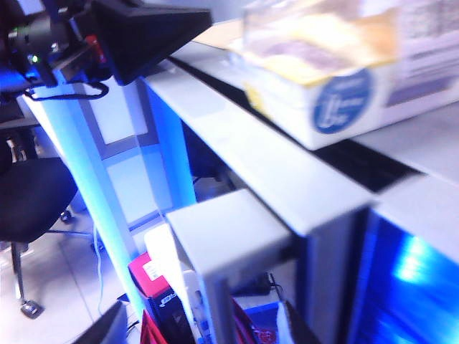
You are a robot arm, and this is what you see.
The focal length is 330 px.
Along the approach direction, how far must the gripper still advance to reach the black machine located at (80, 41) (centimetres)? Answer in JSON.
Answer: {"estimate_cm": 18.5}
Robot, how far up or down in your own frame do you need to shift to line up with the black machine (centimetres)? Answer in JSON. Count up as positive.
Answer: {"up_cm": 3.8}
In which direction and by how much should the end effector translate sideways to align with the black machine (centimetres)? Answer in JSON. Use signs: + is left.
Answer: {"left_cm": 10.5}
